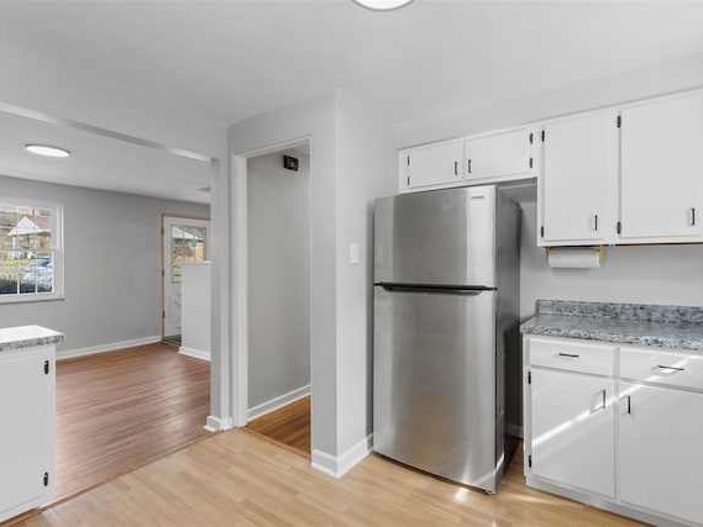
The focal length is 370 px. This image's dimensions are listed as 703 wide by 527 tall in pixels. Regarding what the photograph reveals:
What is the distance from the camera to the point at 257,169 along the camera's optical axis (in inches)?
123

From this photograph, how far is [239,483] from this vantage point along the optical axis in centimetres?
217

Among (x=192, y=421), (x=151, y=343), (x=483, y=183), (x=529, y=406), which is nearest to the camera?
(x=529, y=406)

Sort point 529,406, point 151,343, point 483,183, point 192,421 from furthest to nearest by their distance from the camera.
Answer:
point 151,343 → point 192,421 → point 483,183 → point 529,406

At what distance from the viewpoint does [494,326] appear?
1997mm

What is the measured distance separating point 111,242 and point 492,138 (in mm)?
5428

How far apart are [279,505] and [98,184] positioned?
4891 mm

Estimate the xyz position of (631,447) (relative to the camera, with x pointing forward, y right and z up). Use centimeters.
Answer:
(174, 135, -88)

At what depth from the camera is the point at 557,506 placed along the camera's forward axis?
6.25 ft

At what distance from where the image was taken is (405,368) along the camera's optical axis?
2.29 metres

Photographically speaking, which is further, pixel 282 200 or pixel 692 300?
pixel 282 200

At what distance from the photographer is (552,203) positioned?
218 cm

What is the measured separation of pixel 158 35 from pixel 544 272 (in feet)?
8.46

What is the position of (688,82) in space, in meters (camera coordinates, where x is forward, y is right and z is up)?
(1.84, 1.72, 0.93)

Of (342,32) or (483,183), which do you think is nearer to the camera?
(342,32)

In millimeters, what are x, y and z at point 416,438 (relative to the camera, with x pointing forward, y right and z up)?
(2246, 402, -1065)

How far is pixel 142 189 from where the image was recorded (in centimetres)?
539

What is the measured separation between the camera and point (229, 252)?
9.42 ft

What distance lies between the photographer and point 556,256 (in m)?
2.27

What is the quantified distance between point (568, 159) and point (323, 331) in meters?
1.79

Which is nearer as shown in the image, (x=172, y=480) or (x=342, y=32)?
(x=342, y=32)

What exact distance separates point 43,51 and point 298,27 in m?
1.31

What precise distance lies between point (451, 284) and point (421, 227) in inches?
15.1
